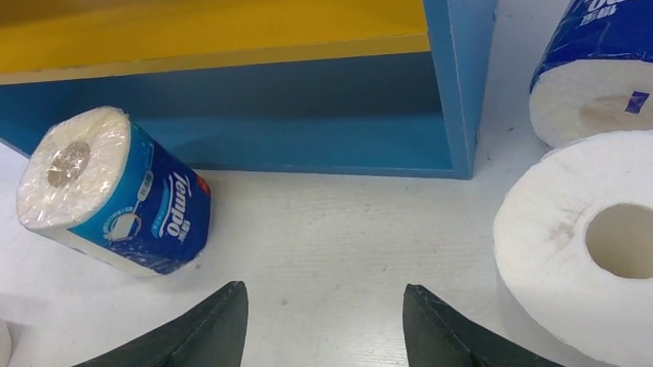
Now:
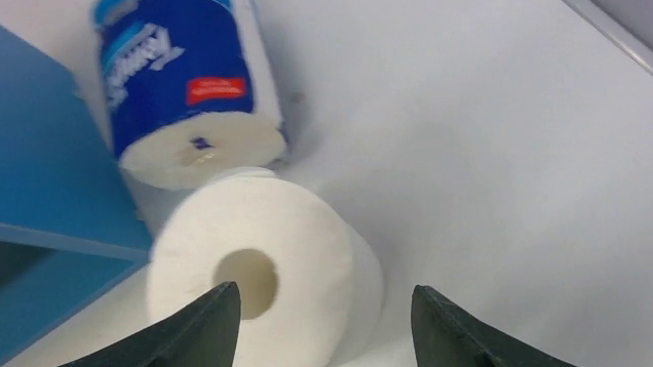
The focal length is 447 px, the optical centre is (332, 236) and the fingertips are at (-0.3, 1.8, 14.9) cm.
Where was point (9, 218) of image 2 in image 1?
[456, 46]
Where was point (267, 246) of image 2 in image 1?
out of view
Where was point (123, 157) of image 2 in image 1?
[560, 67]
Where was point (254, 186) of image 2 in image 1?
out of view
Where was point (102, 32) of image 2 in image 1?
out of view
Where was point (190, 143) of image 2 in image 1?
[631, 93]
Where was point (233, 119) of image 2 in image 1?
out of view
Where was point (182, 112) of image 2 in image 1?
out of view
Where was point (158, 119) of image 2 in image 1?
[639, 50]
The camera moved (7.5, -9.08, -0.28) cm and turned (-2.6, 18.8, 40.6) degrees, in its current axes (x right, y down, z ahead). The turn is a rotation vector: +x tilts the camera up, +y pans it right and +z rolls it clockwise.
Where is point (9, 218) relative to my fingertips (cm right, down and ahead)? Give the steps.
Same point in image 1: (456, 46)
Lens distortion: small
Without the rotation = (456, 46) rotated by (2.6, -18.8, -40.6) degrees = (154, 35)
Disparity in y = 35 - 218 = -183 px
Pixels from centre = 35 - 236 = -201 px
Depth = (focal length * move down - pixels from centre * move ahead) / disparity = (447 * (-9.08) - (-201) * (-0.28)) / (-183) = (-4058.76 - 56.28) / (-183) = -4115.04 / (-183) = 22.5 cm
Right of the camera: about -16.5 cm
Down from the camera: about -0.9 cm
Offset = (right, down, depth) - fingertips = (-16.5, -0.9, 22.5) - (-0.3, 1.8, 14.9) = (-16.2, -2.7, 7.6) cm
Between the fingers? no
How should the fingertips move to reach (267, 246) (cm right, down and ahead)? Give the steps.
Same point in image 1: out of view, so can't triangulate
Estimated depth: about 21.6 cm
Right of the camera = (x - centre x) * depth / focal length = (267 - 332) * 21.6 / 447 = -3.1 cm
Down from the camera = (y - centre y) * depth / focal length = (246 - 236) * 21.6 / 447 = 0.5 cm
Offset = (right, down, depth) - fingertips = (-3.1, 0.5, 21.6) - (-0.3, 1.8, 14.9) = (-2.8, -1.3, 6.7) cm
Between the fingers? no
